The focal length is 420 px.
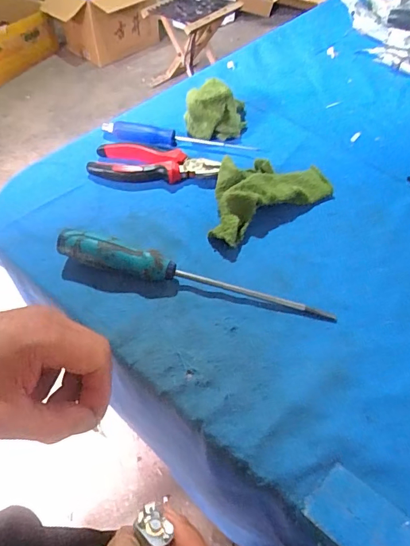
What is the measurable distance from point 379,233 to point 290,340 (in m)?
0.165

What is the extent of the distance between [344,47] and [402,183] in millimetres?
341

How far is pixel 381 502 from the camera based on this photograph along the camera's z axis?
273mm

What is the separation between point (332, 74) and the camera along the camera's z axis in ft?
2.062

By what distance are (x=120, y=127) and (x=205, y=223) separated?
187 millimetres

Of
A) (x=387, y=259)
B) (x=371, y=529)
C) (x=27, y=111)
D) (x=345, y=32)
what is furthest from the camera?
(x=27, y=111)

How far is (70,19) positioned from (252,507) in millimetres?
2011

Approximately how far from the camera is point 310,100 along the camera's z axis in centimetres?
57.8

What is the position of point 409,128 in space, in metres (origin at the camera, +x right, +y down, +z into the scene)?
(0.265, -0.188, 0.546)

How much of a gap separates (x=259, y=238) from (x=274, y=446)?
200mm

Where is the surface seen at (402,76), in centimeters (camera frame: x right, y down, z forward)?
(29.3, -29.2, 62.5)

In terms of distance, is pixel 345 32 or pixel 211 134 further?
pixel 345 32

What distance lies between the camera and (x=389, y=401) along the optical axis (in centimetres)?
31.7

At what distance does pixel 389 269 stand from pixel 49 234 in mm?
332

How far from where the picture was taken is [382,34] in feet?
2.272

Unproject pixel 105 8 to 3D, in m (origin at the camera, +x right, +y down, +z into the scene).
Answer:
(-0.418, -1.110, 1.764)

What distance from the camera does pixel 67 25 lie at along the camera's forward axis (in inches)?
70.79

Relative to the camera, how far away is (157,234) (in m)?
0.420

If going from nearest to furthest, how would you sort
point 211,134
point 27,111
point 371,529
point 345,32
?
point 371,529 → point 211,134 → point 345,32 → point 27,111

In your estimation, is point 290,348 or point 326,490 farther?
point 290,348

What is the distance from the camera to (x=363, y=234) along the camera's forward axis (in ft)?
1.395

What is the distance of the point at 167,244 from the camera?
1.352ft

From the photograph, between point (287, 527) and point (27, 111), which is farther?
point (27, 111)
